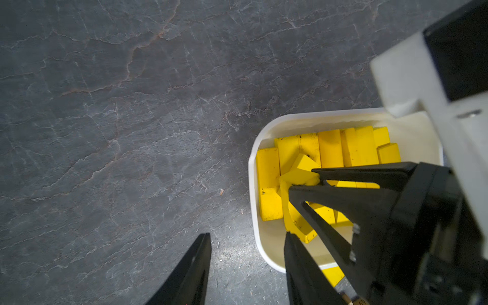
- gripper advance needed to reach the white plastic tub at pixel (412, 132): 0.149 meters
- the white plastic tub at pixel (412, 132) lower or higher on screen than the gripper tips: higher
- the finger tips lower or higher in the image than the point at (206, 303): higher
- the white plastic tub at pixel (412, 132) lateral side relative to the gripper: right
